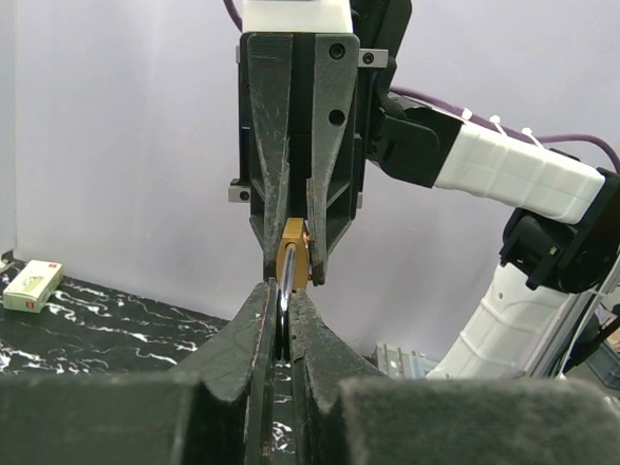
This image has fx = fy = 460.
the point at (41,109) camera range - 77 cm.
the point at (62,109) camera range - 77 cm.
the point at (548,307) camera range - 50 cm.
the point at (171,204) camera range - 81 cm.
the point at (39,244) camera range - 88 cm.
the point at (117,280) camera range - 88 cm.
